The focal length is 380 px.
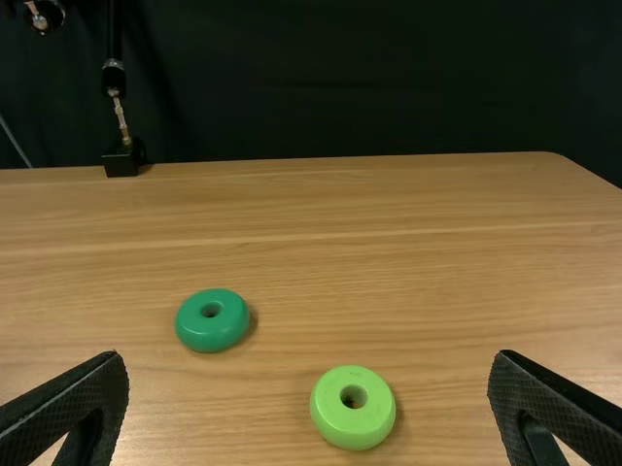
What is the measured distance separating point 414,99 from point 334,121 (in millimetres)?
142

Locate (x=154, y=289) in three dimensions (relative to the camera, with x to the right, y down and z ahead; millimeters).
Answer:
(-141, 51, 351)

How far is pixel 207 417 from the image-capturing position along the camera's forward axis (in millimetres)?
245

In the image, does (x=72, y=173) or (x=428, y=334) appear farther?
(x=72, y=173)

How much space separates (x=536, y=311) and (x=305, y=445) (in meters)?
0.228

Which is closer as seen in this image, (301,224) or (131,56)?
(301,224)

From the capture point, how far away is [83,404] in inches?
3.08

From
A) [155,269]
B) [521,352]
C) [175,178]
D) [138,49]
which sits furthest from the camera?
[138,49]

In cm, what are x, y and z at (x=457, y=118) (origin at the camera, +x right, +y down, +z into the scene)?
(27.1, -20.6, 66.6)

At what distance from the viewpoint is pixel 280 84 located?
25.21 inches

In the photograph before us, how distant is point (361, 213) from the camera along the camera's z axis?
0.464 m

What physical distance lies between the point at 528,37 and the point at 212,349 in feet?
2.193

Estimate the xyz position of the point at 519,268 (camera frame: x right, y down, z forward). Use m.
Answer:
(0.213, 0.033, 0.371)

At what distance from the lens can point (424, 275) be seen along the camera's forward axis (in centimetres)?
36.4

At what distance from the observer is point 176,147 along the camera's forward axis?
2.285 ft

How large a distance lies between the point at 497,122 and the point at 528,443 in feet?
2.313

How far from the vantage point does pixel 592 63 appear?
2.030 feet

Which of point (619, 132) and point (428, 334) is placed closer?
point (428, 334)

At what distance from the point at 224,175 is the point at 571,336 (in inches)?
18.11

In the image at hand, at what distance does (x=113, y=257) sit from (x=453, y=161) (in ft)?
1.650

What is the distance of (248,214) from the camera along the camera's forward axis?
467 millimetres

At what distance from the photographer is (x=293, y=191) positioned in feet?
1.689

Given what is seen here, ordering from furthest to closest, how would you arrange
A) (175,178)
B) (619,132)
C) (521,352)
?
(619,132) → (175,178) → (521,352)
